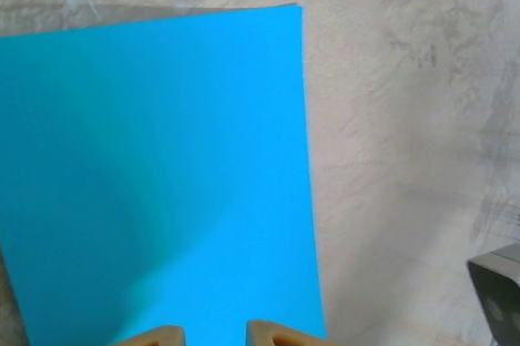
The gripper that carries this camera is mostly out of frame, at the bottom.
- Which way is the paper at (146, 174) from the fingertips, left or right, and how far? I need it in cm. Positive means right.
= -1.5
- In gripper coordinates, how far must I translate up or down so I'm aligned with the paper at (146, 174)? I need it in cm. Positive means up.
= 3.0
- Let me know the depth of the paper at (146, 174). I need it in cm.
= 9.9
